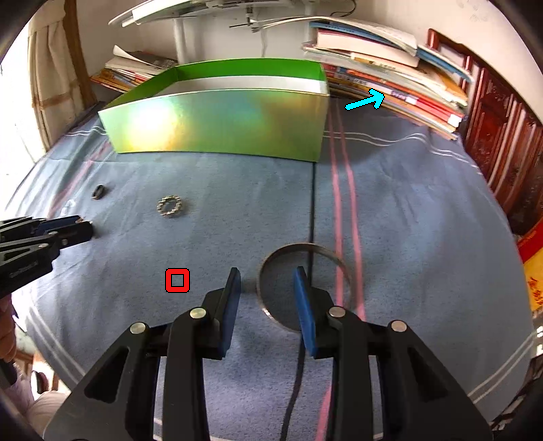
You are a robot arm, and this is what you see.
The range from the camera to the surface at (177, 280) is 128 mm.
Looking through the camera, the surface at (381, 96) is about 285 mm away.
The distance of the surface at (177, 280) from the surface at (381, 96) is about 405 mm.
